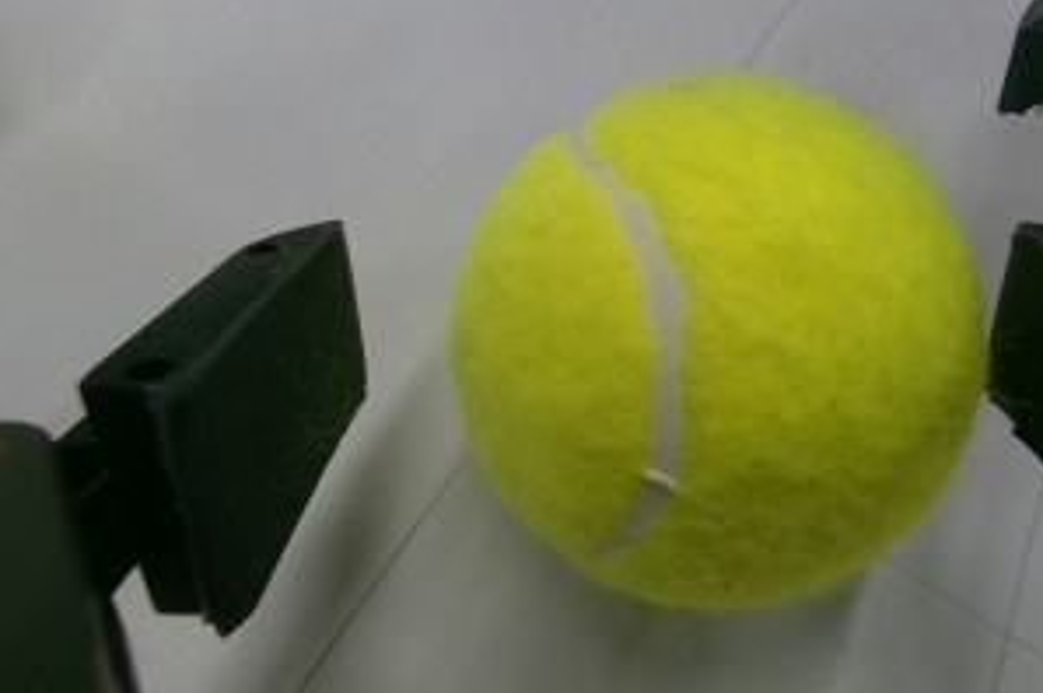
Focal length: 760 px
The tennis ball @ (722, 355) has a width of 58 mm.
